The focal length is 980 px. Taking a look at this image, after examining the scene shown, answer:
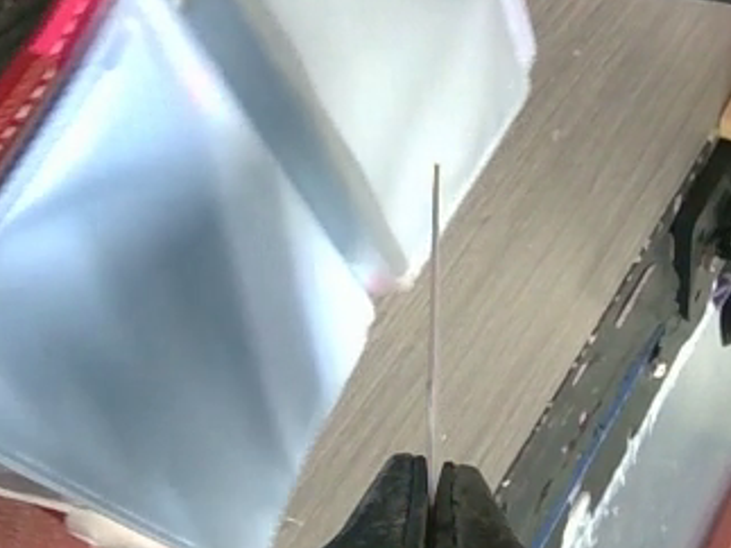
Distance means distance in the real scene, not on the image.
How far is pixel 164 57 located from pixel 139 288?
3.2 centimetres

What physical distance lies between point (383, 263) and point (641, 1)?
170mm

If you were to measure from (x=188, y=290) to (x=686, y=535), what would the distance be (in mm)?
628

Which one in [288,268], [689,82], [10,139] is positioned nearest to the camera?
[10,139]

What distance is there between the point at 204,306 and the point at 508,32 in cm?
8.8

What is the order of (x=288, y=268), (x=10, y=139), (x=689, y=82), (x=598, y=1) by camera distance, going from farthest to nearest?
1. (x=689, y=82)
2. (x=598, y=1)
3. (x=288, y=268)
4. (x=10, y=139)

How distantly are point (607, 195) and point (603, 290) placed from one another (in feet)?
0.14

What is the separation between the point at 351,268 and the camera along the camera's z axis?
190 millimetres

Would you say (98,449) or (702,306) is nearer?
(98,449)

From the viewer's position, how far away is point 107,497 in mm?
143

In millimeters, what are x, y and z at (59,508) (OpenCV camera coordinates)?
(-44, 34, 143)

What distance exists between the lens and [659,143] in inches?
14.54

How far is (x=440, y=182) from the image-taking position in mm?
197

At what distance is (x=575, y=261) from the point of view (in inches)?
12.96

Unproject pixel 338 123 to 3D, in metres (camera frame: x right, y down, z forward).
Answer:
(-0.004, -0.024, 0.164)

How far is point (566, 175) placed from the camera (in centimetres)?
30.1

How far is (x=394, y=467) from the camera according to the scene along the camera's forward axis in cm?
12.9

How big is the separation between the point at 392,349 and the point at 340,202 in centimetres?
7.3

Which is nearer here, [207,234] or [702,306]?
[207,234]

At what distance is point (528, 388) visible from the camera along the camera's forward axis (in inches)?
12.92

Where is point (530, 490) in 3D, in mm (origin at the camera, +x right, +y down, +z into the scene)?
(62, 81, 359)

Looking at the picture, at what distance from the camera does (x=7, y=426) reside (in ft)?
0.41

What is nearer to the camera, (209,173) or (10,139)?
(10,139)
